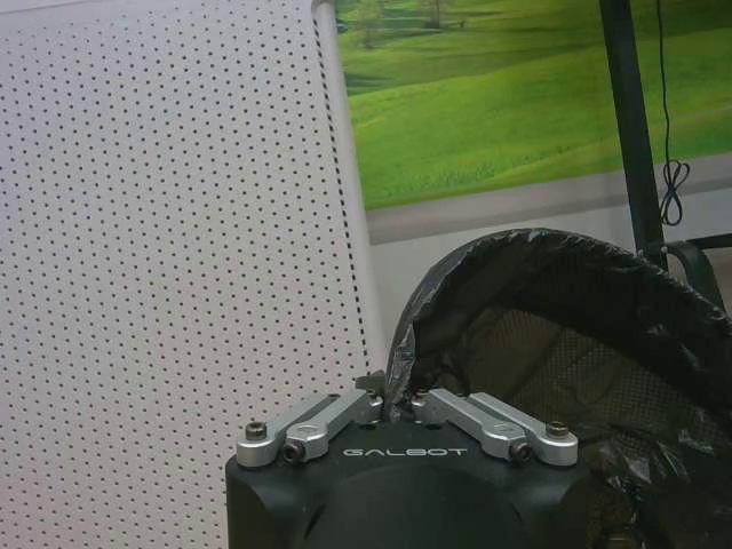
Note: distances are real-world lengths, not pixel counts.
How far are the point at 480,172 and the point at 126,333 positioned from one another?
0.855 metres

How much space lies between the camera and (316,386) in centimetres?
57.6

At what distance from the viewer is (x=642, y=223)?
3.159 feet

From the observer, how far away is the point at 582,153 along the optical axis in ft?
3.594

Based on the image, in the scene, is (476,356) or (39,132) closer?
(476,356)

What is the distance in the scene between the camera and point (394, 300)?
43.59 inches

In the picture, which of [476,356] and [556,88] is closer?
[476,356]

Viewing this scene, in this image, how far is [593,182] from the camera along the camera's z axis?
1.096 m

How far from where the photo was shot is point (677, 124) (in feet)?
3.583

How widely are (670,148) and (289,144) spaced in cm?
100.2

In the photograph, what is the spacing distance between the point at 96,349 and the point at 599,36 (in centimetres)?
125.9

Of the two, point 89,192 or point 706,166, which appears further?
point 706,166

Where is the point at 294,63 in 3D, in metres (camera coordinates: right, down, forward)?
(-0.095, -0.283, 0.577)

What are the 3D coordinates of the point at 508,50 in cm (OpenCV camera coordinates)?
(34.4, -56.9, 109.4)

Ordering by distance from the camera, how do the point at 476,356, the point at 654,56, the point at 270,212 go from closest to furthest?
the point at 476,356
the point at 270,212
the point at 654,56

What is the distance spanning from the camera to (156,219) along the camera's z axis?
1.908 ft

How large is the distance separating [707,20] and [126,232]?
137.5 centimetres

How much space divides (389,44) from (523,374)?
40.86 inches

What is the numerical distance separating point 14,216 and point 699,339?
742 mm

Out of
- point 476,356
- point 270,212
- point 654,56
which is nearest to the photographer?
point 476,356

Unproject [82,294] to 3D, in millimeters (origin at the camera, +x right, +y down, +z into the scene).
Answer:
(-373, 16, 583)

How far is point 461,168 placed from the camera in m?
1.100

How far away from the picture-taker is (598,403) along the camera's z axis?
0.925 feet
